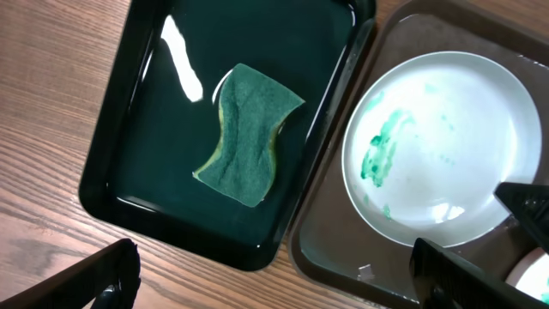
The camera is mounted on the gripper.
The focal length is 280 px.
(1) how do i move the hand so it points straight at the green sponge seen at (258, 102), left/right and up/down
Solution: left: 1.4 cm, up: 0.7 cm
(2) To center the gripper on the smaller black tray seen at (294, 38), go left or right?
Solution: right
(3) Align with the white plate seen at (443, 132): left or right?
Solution: right
(4) fingertips to the white plate seen at (443, 132), forward component along the gripper's pointing direction only?
Solution: 18.8 cm
(5) Estimate how much forward motion is left before the fingertips draw even with the smaller black tray seen at (294, 38).
Solution: 21.3 cm
